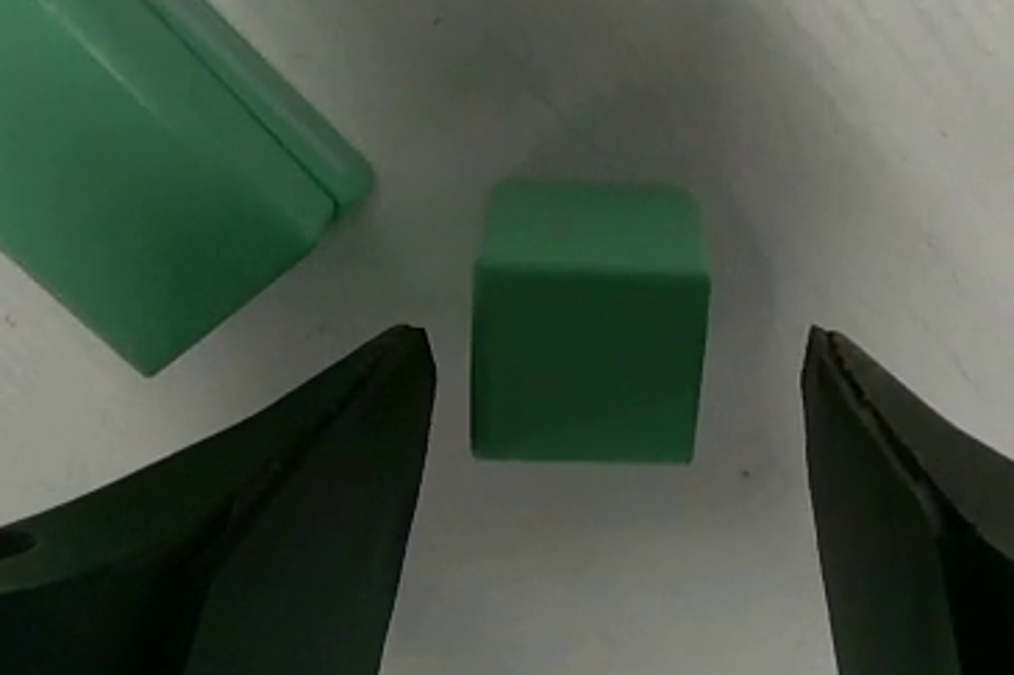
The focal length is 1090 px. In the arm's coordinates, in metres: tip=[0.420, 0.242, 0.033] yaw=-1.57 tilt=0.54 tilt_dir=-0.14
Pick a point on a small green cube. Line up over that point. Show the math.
Small green cube: pixel (590, 329)
Where the gripper would land: (615, 354)
Error right in the picture ~ -0.004 m
Error up in the picture ~ 0.008 m
Picture right, in the arm's axes = (cos(yaw), sin(yaw)) = (cos(-1.57), sin(-1.57)) = (0.001, -1.000)
Picture up, in the arm's axes = (-sin(yaw), cos(yaw)) = (1.000, 0.001)
Move = error right * picture right + error up * picture up = -0.004 * (0.001, -1.000) + 0.008 * (1.000, 0.001) = (0.008, 0.004) m
Goal = tip + move = (0.420, 0.242) + (0.008, 0.004) = (0.428, 0.246) m
Length of the move = sqrt(0.008**2 + 0.004**2) = 0.009 m
Lined up before moving (within 0.02 m)? 0.009 < 0.02, so yes
